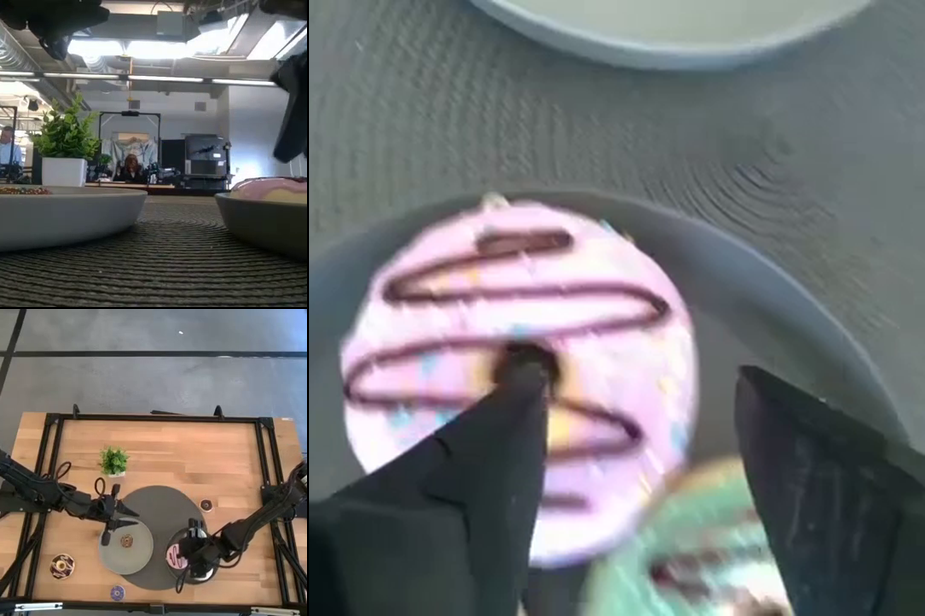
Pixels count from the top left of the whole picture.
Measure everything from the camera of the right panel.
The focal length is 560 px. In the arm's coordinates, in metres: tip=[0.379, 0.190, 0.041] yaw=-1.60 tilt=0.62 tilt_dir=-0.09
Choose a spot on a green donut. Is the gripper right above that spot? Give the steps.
Green donut: pixel (701, 548)
Going straight down, the gripper lands at: (643, 408)
Error right in the image: about 0.012 m
Error up in the image: about -0.029 m
Image right, in the arm's axes = (cos(yaw), sin(yaw)) = (cos(-1.60), sin(-1.60)) = (-0.029, -1.000)
Image up, in the arm's axes = (-sin(yaw), cos(yaw)) = (1.000, -0.029)
Move = error right * image right + error up * image up = 0.012 * (-0.029, -1.000) + (-0.029) * (1.000, -0.029) = (-0.029, -0.011) m
Goal = tip + move = (0.379, 0.190) + (-0.029, -0.011) = (0.350, 0.179) m
Distance to move = sqrt((-0.029)^2 + (-0.011)^2) = 0.031 m
Lined up (within 0.02 m)? 0.031 >= 0.02, so no
